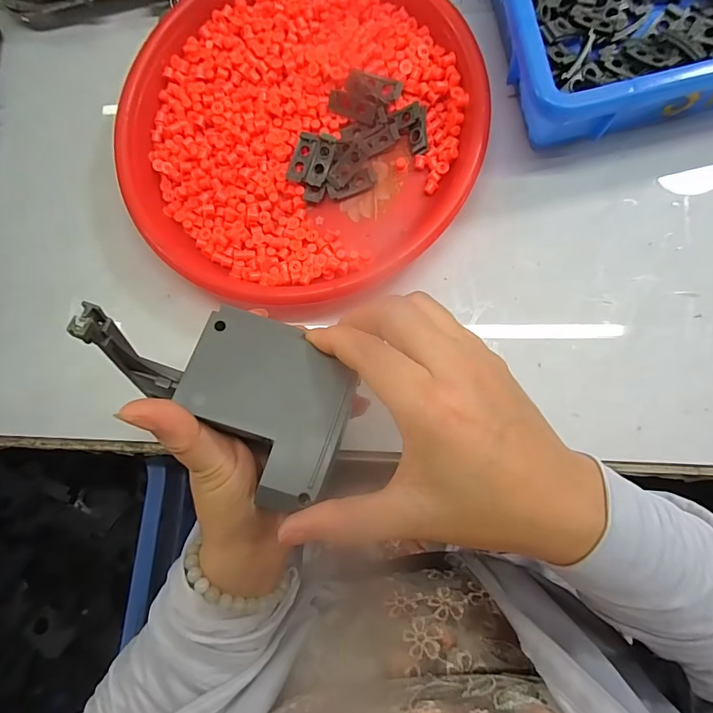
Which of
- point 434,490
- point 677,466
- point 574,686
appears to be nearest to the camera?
point 434,490

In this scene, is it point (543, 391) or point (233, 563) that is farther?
point (543, 391)

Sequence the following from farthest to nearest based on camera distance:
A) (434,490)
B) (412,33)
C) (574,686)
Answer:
(412,33), (574,686), (434,490)

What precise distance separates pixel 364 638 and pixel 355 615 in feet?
0.058

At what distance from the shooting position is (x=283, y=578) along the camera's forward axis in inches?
10.33

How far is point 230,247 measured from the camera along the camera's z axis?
0.314 metres

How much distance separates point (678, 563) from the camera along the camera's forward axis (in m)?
0.189

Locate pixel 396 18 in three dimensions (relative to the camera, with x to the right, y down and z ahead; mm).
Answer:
(29, -245, 311)

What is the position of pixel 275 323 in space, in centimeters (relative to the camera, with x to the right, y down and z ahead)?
(-3.9, -1.6, 20.6)

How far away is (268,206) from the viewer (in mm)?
314

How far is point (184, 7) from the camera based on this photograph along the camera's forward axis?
0.321 metres

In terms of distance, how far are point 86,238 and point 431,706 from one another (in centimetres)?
38.6

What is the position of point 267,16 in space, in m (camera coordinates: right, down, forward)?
(-0.067, -0.255, 0.321)

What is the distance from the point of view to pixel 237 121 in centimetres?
31.6

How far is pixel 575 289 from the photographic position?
29.4cm

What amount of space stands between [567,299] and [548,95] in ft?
0.411

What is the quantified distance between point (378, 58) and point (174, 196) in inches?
7.08

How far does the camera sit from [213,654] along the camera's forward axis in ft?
0.792

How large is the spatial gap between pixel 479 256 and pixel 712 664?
252mm

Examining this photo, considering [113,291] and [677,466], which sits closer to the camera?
[677,466]

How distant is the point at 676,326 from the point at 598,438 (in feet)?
0.295

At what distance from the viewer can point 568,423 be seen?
0.929ft

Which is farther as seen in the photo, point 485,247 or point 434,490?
point 485,247
